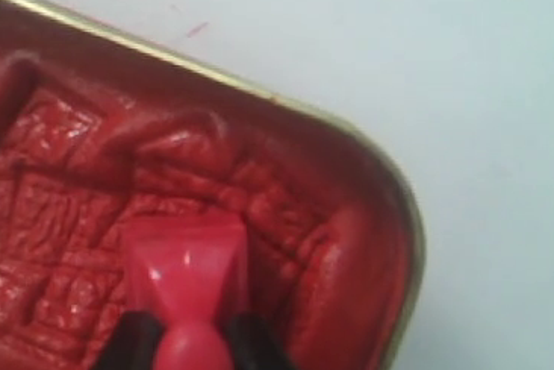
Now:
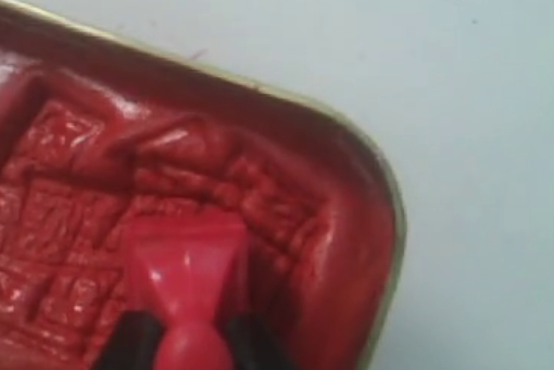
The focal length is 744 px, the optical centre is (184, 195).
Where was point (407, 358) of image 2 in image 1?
[428, 362]
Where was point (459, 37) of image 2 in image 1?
[492, 8]
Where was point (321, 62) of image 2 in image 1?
[338, 37]
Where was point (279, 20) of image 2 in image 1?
out of view
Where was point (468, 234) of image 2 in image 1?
[498, 227]
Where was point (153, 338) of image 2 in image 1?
on the gripper
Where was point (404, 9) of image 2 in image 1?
out of view
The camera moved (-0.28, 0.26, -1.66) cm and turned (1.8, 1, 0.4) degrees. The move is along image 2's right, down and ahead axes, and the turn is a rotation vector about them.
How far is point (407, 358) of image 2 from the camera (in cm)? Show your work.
Match in image 1: (428, 362)
Lens distortion: small
Corrected for the turn = (428, 362) rotated by (-1.8, -1, -0.4) degrees = (417, 384)
Disparity in y = 384 - 358 = 26 px
Pixels from centre = 384 - 195 = 189 px
Depth = (focal length * move down - pixels from centre * move ahead) / disparity = (744 * 0.26 - 189 * (-1.66)) / 26 = (193.44 - (-313.74)) / 26 = 507.18 / 26 = 19.5 cm
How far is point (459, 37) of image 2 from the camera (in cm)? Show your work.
Match in image 1: (492, 8)
Lens distortion: small
Corrected for the turn = (492, 8) rotated by (-1.8, -1, -0.4) degrees = (473, 32)
Disparity in x = 473 - 459 = 14 px
Pixels from centre = 473 - 184 = 289 px
Depth = (focal length * move right - pixels from centre * move ahead) / disparity = (744 * (-0.28) - 289 * (-1.66)) / 14 = (-208.32 - (-479.74)) / 14 = 271.42 / 14 = 19.4 cm
